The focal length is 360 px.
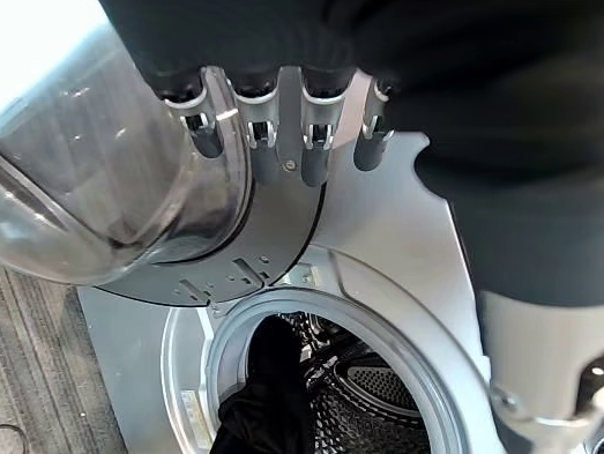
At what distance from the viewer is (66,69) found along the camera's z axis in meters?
0.250

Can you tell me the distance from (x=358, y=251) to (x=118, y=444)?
58.5 centimetres

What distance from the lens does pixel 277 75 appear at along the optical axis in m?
0.115

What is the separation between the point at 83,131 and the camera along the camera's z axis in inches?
10.49

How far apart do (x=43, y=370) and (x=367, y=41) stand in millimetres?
694

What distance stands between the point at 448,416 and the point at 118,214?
340mm

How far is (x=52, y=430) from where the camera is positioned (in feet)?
1.759

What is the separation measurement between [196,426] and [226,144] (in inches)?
16.58

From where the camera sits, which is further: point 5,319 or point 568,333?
point 5,319

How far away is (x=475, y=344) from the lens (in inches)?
12.06

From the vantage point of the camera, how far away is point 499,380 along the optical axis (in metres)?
0.079

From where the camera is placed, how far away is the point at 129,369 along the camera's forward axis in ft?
1.824

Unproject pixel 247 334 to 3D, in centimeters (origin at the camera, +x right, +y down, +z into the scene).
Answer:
(-7.4, 14.8, 48.2)

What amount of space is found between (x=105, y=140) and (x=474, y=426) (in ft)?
1.272

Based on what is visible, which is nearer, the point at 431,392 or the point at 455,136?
the point at 455,136

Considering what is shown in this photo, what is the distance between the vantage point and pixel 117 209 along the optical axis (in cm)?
29.0

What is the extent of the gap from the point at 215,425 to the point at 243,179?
37.4 cm

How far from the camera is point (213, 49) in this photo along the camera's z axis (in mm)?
81

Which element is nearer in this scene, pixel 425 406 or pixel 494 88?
pixel 494 88

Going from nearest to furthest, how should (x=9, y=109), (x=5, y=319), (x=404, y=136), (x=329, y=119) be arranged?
(x=329, y=119) → (x=9, y=109) → (x=404, y=136) → (x=5, y=319)

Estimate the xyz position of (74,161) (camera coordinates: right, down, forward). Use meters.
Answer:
(-0.165, -0.047, 0.268)

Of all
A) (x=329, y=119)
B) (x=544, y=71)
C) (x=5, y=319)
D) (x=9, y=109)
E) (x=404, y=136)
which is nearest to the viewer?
(x=544, y=71)

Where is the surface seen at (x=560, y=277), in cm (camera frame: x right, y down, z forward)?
(4.3, 0.9, 6.1)
